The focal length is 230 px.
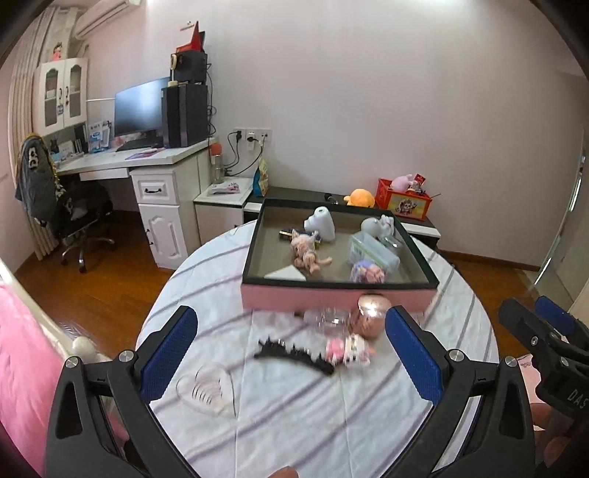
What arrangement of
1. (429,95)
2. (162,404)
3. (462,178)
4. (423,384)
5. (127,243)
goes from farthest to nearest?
(127,243), (462,178), (429,95), (162,404), (423,384)

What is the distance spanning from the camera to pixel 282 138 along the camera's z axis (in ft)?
4.31

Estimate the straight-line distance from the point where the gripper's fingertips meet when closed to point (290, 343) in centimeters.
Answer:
15.0

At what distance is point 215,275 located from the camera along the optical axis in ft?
1.10

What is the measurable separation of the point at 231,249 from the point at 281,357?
220mm

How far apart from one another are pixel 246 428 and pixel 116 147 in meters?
1.98

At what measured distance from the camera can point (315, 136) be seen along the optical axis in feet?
4.23

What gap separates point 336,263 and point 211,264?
0.21m

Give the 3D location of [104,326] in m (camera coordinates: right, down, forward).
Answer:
(-1.011, 0.464, 0.868)

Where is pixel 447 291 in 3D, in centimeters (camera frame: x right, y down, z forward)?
(28.7, 9.0, 33.2)

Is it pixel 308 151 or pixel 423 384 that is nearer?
pixel 423 384

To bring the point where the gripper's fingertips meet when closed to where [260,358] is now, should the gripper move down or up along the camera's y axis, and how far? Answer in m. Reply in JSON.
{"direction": "down", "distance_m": 0.097}

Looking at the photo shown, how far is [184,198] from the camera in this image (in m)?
1.09

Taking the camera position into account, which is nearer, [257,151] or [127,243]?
[257,151]

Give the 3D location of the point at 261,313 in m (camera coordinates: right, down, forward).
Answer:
(-0.036, 0.095, 0.287)

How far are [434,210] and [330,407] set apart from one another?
168.5 cm

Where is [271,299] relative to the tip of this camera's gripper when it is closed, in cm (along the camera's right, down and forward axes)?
(-2.3, 3.7, 14.9)

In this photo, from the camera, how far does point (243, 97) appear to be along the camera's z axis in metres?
1.18

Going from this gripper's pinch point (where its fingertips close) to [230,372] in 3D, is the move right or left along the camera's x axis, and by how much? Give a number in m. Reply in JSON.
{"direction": "left", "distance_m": 0.064}

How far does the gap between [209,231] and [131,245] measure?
0.78 meters

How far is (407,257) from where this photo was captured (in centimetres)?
37.2

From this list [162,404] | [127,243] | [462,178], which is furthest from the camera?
[127,243]

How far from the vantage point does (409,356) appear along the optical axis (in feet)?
0.25

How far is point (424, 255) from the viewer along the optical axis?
41.9cm

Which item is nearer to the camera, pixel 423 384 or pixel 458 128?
pixel 423 384

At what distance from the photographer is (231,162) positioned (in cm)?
141.3

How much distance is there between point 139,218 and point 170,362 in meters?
2.17
